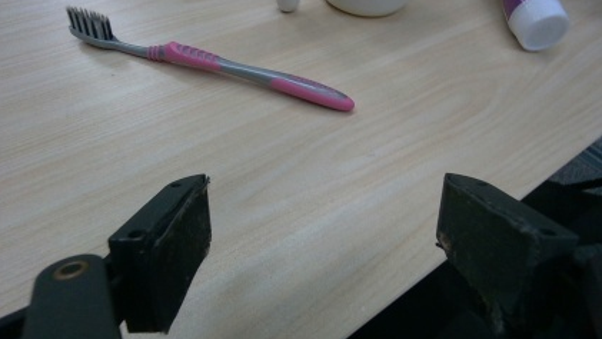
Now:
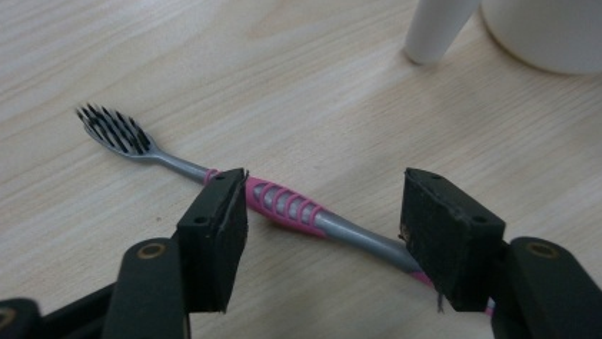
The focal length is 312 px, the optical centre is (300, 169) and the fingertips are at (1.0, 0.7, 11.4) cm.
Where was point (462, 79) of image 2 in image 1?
[311, 19]
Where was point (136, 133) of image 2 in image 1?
[105, 23]
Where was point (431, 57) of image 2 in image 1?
[291, 3]
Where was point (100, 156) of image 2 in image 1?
[76, 48]
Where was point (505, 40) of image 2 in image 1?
[336, 3]
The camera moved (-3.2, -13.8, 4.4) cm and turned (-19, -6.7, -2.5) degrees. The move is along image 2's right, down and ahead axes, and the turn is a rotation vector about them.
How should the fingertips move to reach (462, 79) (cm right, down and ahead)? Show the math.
Same point in image 1: (311, 19)
Lens distortion: small
With the camera's turn undone = (311, 19) rotated by (19, 6.7, 2.5) degrees = (367, -142)
Disparity in y = -142 - 79 = -221 px
Pixels from centre = -142 - 169 = -311 px
Depth = (focal length * move down - pixels from centre * move ahead) / disparity = (312 * (-13.8) - (-311) * 4.4) / (-221) = (-4305.6 - (-1368.4)) / (-221) = -2937.2 / (-221) = 13.3 cm
Right of the camera = (x - centre x) * depth / focal length = (462 - 300) * 13.3 / 312 = 6.9 cm
Down from the camera = (y - centre y) * depth / focal length = (79 - 169) * 13.3 / 312 = -3.8 cm
From the fingertips = (right, down, depth) - fingertips = (6.9, -3.8, 13.3) - (1.0, 0.7, 11.4) = (5.9, -4.5, 1.9) cm
Between the fingers? no
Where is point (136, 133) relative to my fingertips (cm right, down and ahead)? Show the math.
Same point in image 1: (105, 23)
Lens distortion: small
With the camera's turn undone = (105, 23) rotated by (19, 6.7, 2.5) degrees = (122, -125)
Disparity in y = -125 - 133 = -258 px
Pixels from centre = -125 - 169 = -294 px
Depth = (focal length * move down - pixels from centre * move ahead) / disparity = (312 * (-13.8) - (-294) * 4.4) / (-258) = (-4305.6 - (-1293.6)) / (-258) = -3012 / (-258) = 11.7 cm
Right of the camera = (x - centre x) * depth / focal length = (136 - 300) * 11.7 / 312 = -6.1 cm
Down from the camera = (y - centre y) * depth / focal length = (133 - 169) * 11.7 / 312 = -1.3 cm
From the fingertips = (right, down, depth) - fingertips = (-6.1, -1.3, 11.7) - (1.0, 0.7, 11.4) = (-7.1, -2.0, 0.3) cm
Between the fingers? no
